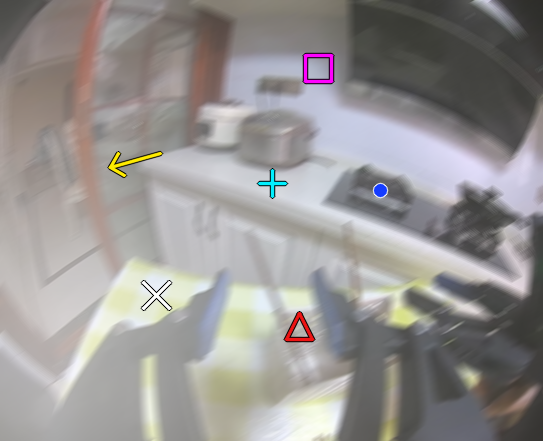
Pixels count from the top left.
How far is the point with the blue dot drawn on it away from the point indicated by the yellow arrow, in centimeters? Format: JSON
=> {"result_cm": 113.2}
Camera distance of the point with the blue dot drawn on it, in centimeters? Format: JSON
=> {"result_cm": 61.5}
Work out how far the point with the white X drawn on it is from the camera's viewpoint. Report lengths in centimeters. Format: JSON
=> {"result_cm": 33.7}
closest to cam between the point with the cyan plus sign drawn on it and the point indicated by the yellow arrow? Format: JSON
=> {"result": "point with the cyan plus sign drawn on it"}
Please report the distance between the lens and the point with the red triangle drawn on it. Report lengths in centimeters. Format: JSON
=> {"result_cm": 20.7}
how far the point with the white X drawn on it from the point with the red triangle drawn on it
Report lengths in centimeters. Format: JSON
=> {"result_cm": 28.0}
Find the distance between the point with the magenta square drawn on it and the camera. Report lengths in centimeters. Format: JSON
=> {"result_cm": 80.2}
